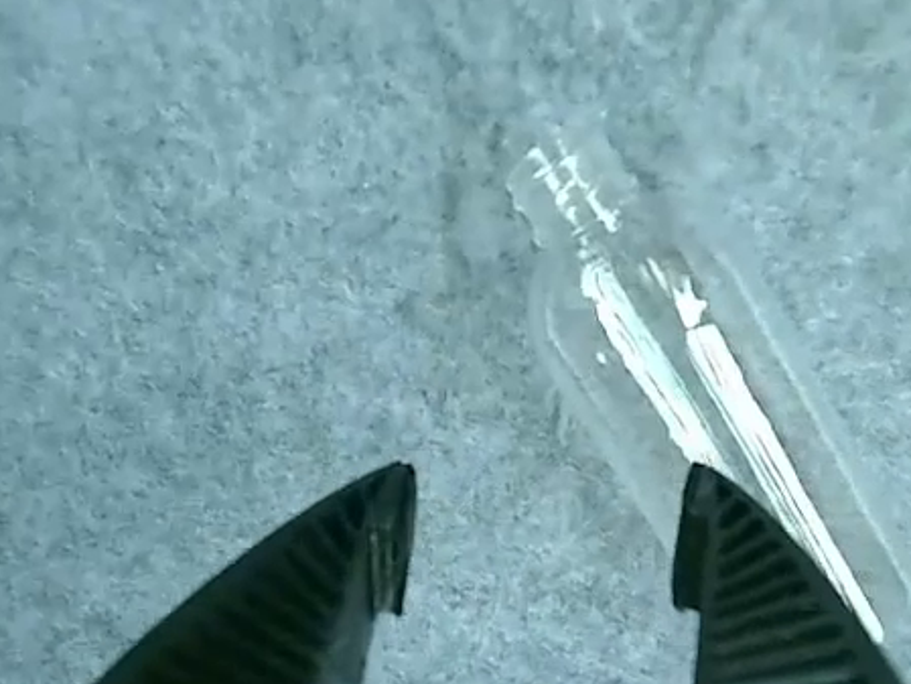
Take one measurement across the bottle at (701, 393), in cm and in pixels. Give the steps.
Actual span ≈ 4.5 cm
Endpoints: (606, 460), (782, 336)
Apparent span = √((782 - 606)² + (460 - 336)²) = 215 px
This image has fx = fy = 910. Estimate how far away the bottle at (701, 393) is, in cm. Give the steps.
Distance = focal length · actual span / apparent span = 910 · 4.5 / 215 = 19.0 cm
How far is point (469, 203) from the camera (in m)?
0.173
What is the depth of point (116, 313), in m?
0.180
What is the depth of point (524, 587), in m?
0.216
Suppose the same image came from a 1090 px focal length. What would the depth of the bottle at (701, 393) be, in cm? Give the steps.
Distance = focal length · actual span / apparent span = 1090 · 4.5 / 215 = 22.8 cm
